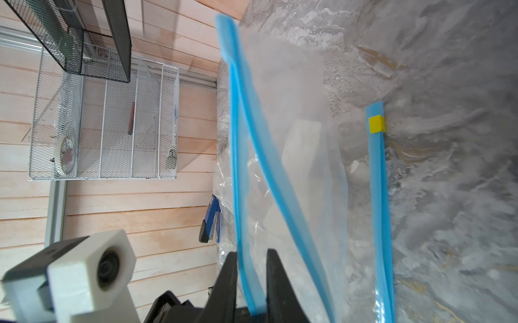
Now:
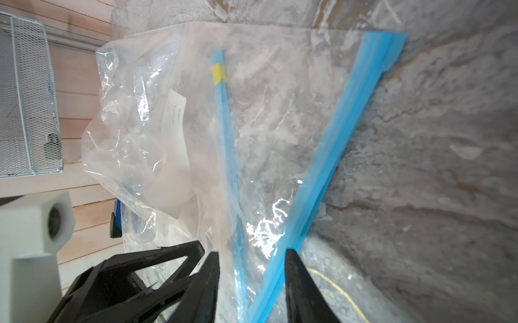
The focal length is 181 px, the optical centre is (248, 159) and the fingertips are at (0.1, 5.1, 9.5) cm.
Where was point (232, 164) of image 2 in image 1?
[385, 211]
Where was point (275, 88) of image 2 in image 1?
[473, 150]
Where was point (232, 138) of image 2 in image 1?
[386, 186]
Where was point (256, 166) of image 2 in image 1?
[426, 221]
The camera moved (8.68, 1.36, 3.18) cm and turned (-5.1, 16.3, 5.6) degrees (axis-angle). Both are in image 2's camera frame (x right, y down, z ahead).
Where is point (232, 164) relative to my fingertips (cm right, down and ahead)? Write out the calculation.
In image 1: (385, 211)
Lens distortion: small
Corrected for the turn = (385, 211) rotated by (5.1, -16.3, -5.6) degrees = (318, 179)
Parallax in x = 318 - 232 = 86 px
Pixels from centre = 318 - 248 = 70 px
Depth = (focal length * move right - pixels from centre * move ahead) / parallax = (181 * 8.68 - 70 * 3.18) / 86 = (1571.08 - 222.6) / 86 = 1348.48 / 86 = 15.7 cm
Right of the camera = (x - centre x) * depth / focal length = (232 - 248) * 15.7 / 181 = -1.4 cm
Down from the camera = (y - centre y) * depth / focal length = (164 - 159) * 15.7 / 181 = 0.4 cm
From the fingertips = (right, down, depth) - fingertips = (-1.4, 0.4, 15.7) - (0.1, 5.1, 9.5) = (-1.5, -4.7, 6.2) cm
Between the fingers? no
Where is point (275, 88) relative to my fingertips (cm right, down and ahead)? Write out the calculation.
In image 1: (473, 150)
Lens distortion: small
Corrected for the turn = (473, 150) rotated by (5.1, -16.3, -5.6) degrees = (374, 123)
Parallax in x = 374 - 275 = 99 px
Pixels from centre = 374 - 248 = 126 px
Depth = (focal length * move right - pixels from centre * move ahead) / parallax = (181 * 8.68 - 126 * 3.18) / 99 = (1571.08 - 400.68) / 99 = 1170.4 / 99 = 11.8 cm
Right of the camera ~ 1.8 cm
Down from the camera ~ -4.3 cm
From the fingertips = (right, down, depth) - fingertips = (1.8, -4.3, 11.8) - (0.1, 5.1, 9.5) = (1.7, -9.4, 2.3) cm
Between the fingers? no
